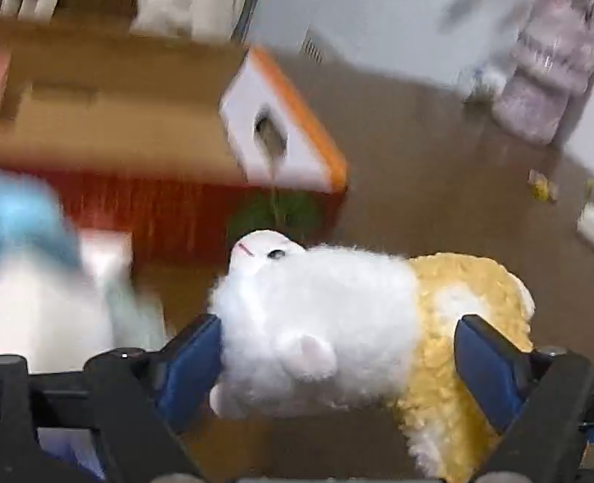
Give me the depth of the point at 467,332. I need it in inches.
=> 5.3 inches
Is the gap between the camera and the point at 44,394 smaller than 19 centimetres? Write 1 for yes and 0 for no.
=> 1
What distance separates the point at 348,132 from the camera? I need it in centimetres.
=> 57.6 centimetres
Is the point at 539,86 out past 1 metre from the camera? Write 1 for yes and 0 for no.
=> 0
